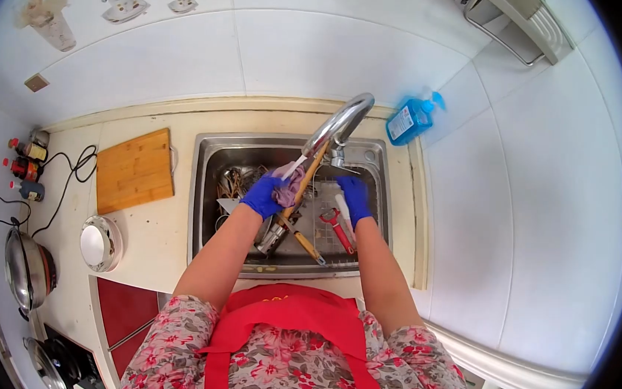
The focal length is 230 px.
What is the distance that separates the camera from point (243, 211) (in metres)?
0.416

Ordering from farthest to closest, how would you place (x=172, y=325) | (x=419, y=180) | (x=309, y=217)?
(x=309, y=217)
(x=419, y=180)
(x=172, y=325)

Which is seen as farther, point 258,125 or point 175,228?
point 258,125

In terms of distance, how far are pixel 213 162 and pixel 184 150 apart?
0.368 ft

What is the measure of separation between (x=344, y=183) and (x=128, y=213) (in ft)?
2.194

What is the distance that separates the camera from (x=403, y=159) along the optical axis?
2.427 ft

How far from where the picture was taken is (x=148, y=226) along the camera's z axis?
564 millimetres

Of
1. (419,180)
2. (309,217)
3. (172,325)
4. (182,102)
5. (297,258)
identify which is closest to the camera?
(172,325)

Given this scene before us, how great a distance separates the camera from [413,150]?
2.415ft

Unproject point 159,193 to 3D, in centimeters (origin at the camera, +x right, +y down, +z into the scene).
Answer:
(-45.4, 0.0, 57.8)

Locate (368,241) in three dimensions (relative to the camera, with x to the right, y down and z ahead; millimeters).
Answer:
(120, 97, 454)

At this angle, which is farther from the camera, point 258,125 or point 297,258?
point 297,258

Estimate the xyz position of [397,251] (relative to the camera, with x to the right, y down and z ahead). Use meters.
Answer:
(0.281, 0.184, 0.688)

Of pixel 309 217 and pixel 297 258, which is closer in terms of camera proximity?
pixel 297 258

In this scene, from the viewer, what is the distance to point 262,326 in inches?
9.44

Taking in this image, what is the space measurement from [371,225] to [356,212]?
4.9 cm

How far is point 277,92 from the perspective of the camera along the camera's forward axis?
62.1 cm

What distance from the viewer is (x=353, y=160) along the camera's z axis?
0.724 metres

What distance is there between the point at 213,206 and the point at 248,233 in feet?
1.230

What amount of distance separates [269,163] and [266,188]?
39.7 cm

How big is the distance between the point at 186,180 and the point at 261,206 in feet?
1.087

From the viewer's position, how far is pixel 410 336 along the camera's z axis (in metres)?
0.253

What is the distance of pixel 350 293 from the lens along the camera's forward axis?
58.6 centimetres
